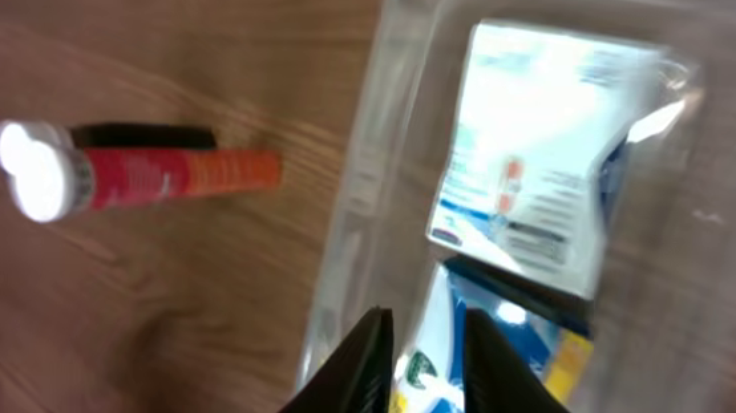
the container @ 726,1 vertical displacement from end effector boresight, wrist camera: 6.2 cm up
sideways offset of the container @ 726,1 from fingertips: 14.0 cm to the right
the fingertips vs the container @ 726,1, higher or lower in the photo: lower
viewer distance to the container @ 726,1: 19.6 cm
